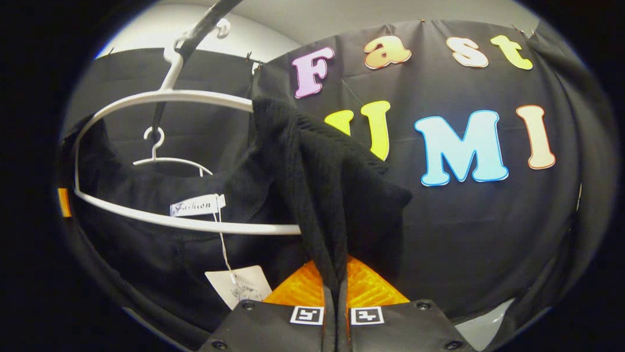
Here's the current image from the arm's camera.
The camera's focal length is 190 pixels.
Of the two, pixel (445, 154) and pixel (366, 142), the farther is pixel (366, 142).
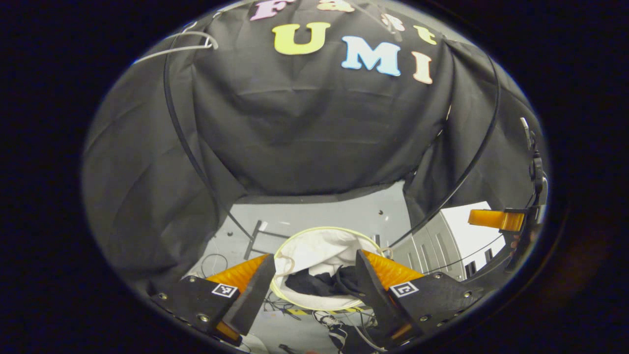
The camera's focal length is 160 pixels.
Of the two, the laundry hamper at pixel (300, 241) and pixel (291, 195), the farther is pixel (291, 195).
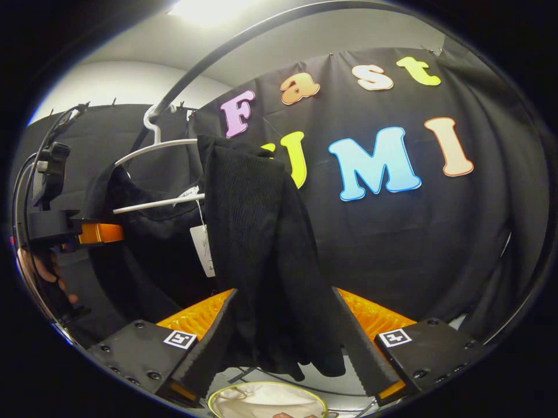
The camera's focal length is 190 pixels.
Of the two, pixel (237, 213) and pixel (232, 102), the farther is pixel (232, 102).
